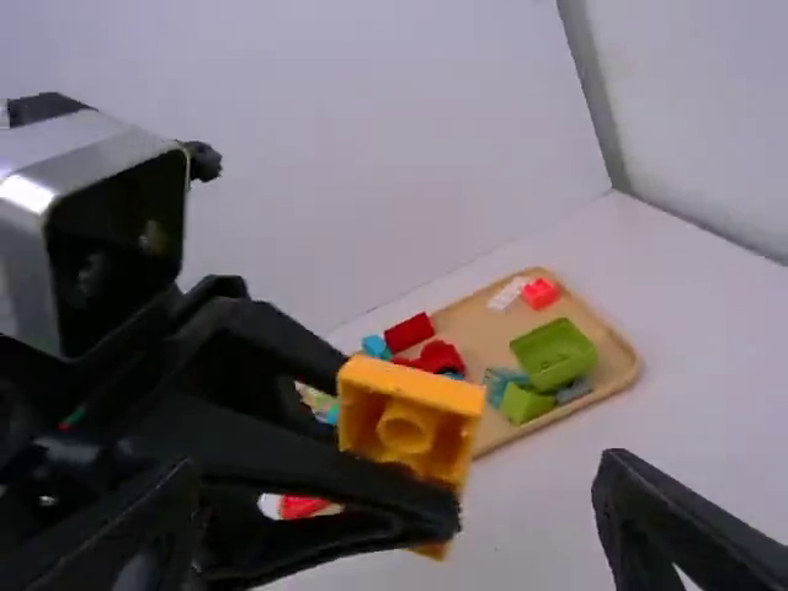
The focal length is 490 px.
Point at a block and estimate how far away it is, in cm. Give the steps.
Pixel: (523, 405)
Edge pixels: (503, 399), (544, 413)
Size in pixels = √((544 − 503)² + (413 − 399)²) = 43 px
True size ≈ 3.8 cm
Depth = focal length × true size ÷ size in pixels = 490 × 3.8 ÷ 43 = 43.3 cm
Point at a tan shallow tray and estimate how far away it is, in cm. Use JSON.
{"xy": [480, 331], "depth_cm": 59.8}
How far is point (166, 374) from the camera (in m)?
0.129
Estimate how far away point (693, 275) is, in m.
0.509
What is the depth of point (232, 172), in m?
0.698
